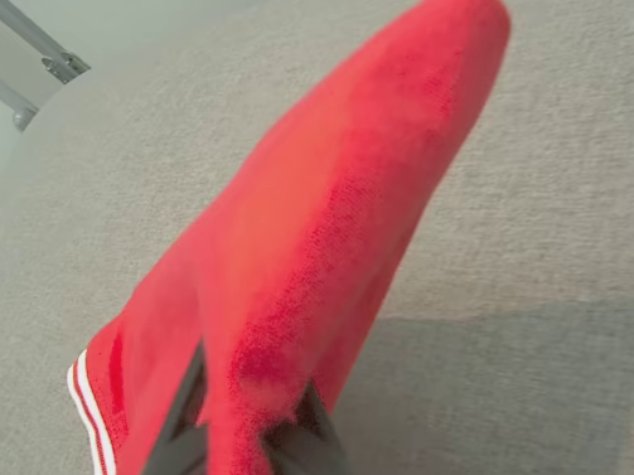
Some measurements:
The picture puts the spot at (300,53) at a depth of 34 cm.
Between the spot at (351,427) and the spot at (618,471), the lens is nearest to the spot at (618,471).
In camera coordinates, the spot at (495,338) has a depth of 19 cm.
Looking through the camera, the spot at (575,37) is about 24 cm away.
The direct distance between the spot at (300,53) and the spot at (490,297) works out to 19 cm.
